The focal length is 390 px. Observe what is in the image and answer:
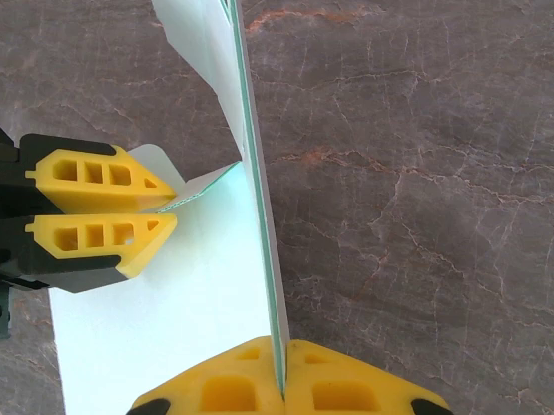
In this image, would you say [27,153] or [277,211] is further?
[277,211]

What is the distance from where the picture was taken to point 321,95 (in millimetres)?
274

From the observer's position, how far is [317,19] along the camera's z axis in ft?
0.909

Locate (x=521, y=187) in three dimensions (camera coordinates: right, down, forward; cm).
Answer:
(14.6, -1.2, 22.6)

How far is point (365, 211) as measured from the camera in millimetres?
259

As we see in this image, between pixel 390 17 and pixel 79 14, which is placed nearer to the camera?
pixel 390 17

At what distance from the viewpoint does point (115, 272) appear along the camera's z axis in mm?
183

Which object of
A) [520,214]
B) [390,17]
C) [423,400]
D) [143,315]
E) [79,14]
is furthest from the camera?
[79,14]

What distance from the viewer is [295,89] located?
0.281m

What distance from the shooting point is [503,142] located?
230mm

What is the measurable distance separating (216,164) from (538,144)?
216mm

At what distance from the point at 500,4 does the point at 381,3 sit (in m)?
0.073

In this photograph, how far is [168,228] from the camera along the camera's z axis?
19.8cm

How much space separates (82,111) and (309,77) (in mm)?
214

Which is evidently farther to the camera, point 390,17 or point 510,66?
point 390,17

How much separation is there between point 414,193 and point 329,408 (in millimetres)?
198

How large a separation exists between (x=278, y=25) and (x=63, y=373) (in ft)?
1.089

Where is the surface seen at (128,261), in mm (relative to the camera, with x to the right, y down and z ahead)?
(-69, 25, 182)

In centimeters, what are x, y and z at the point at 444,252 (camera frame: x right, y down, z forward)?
(10.5, 2.8, 24.0)

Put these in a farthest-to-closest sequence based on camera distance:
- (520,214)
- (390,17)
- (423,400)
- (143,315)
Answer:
(143,315) > (390,17) > (520,214) > (423,400)

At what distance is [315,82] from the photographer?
0.276 metres

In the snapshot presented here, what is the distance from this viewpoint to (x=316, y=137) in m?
0.274

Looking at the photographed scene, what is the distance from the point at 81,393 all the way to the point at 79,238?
0.208 meters
